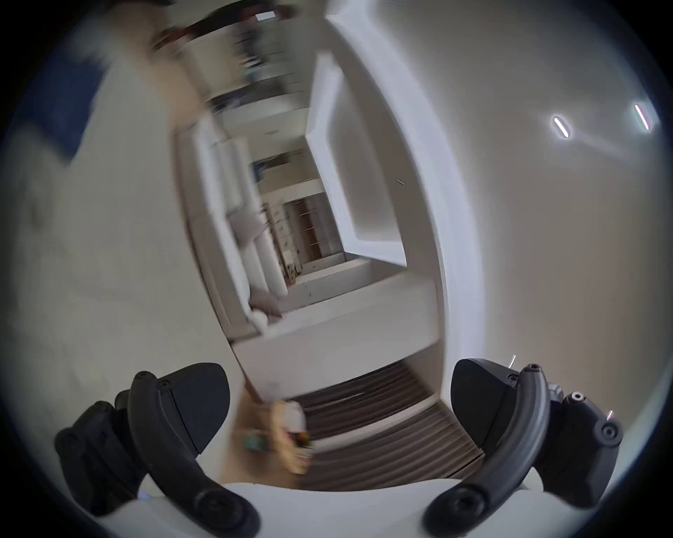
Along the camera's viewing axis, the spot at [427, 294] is 6 ft out.
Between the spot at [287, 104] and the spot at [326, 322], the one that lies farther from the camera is the spot at [287, 104].
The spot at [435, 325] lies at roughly 7 ft from the camera.
